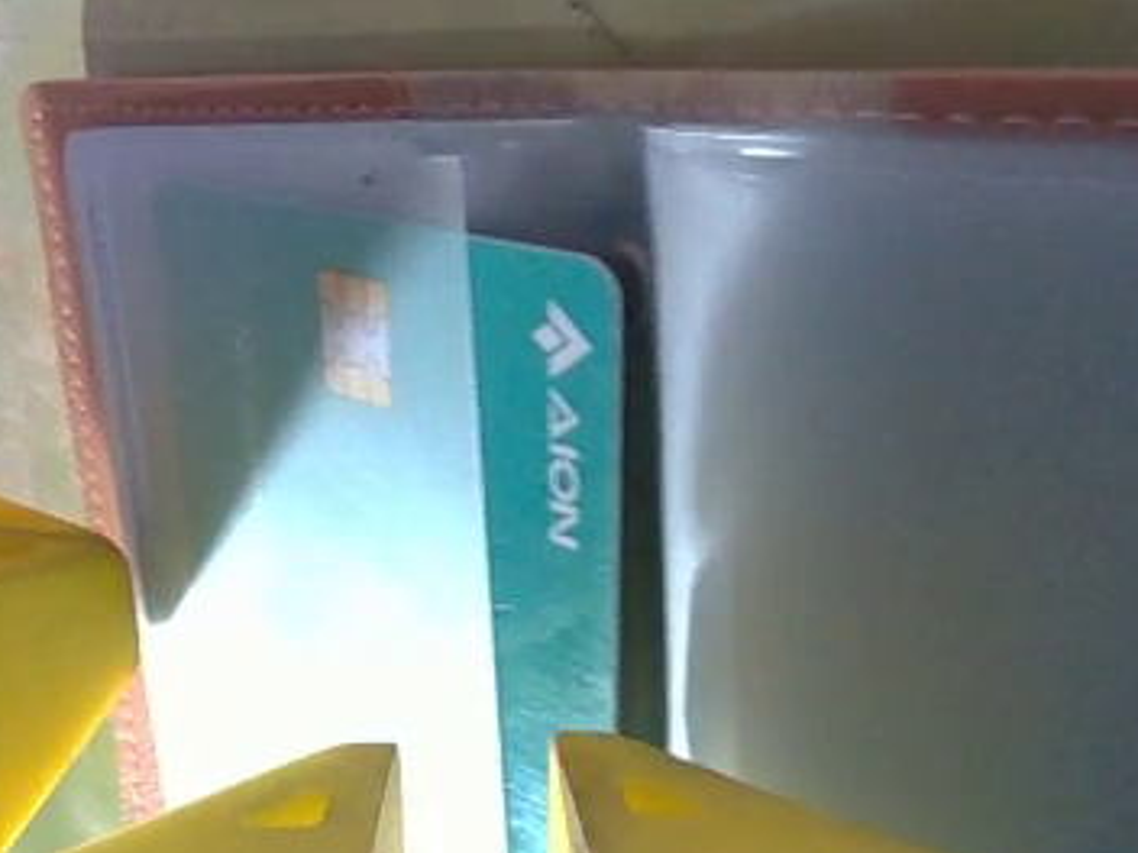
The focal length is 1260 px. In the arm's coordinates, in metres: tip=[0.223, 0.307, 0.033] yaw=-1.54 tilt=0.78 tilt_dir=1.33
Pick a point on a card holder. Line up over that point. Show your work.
Card holder: pixel (1071, 415)
Going straight down, the gripper lands at: (578, 729)
Offset right in the image ~ 0.033 m
Offset up in the image ~ 0.033 m
Image right, in the arm's axes = (cos(yaw), sin(yaw)) = (cos(-1.54), sin(-1.54)) = (0.031, -1.000)
Image up, in the arm's axes = (-sin(yaw), cos(yaw)) = (1.000, 0.031)
Move = offset right * image right + offset up * image up = 0.033 * (0.031, -1.000) + 0.033 * (1.000, 0.031) = (0.034, -0.032) m
New position = tip + move = (0.223, 0.307) + (0.034, -0.032) = (0.257, 0.275) m
Distance to move = sqrt(0.034**2 + (-0.032)**2) = 0.047 m
Already lined up (within 0.02 m)? 0.047 >= 0.02, so no
